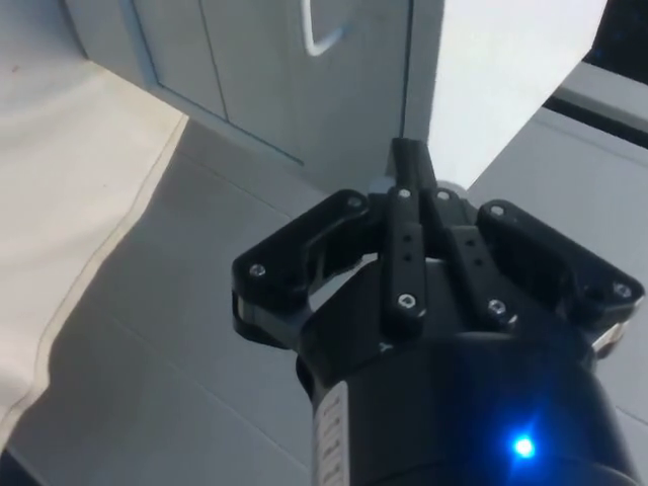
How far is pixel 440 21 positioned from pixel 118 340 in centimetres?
124.5

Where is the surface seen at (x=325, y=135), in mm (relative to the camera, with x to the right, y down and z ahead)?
(-1, -73, 379)

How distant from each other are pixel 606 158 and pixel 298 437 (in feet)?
2.429

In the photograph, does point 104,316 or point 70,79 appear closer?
point 70,79

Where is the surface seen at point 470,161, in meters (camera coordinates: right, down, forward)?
(0.093, -0.060, 0.398)

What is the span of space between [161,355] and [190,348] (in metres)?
0.074

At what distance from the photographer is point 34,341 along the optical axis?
0.647 metres

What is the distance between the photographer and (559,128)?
3.560 feet

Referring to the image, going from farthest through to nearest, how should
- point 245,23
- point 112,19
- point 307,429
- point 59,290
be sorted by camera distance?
point 307,429 → point 59,290 → point 112,19 → point 245,23

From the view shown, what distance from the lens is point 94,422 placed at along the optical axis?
1.355 meters

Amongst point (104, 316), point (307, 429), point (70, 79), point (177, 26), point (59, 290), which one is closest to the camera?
point (177, 26)

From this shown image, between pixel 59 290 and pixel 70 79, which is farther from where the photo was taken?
pixel 59 290

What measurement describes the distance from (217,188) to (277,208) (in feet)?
0.524

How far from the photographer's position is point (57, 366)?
1.421 meters

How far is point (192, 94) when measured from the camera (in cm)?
46.3

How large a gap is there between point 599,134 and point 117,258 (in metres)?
1.023

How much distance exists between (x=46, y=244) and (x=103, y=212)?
6.6 centimetres

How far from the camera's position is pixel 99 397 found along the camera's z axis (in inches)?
53.61

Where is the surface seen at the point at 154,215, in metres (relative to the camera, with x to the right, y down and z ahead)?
(-0.387, -0.087, 1.390)

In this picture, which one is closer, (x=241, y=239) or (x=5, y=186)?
(x=5, y=186)

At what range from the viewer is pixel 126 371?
134.6 centimetres

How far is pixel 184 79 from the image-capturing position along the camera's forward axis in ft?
1.495

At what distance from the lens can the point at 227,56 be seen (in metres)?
0.395
